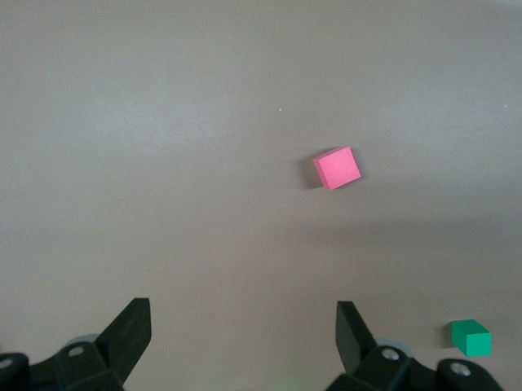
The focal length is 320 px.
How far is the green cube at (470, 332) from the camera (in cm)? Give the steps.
Physical size ≈ 7.2 cm
Edge pixels: (470, 319), (472, 356)
Size in pixels = √((472 − 470)² + (356 − 319)²) = 37 px
Depth = focal length × physical size / size in pixels = 320 × 7.2 / 37 = 62.3 cm
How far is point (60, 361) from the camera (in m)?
0.102
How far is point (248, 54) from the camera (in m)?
0.585
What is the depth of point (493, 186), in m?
0.628
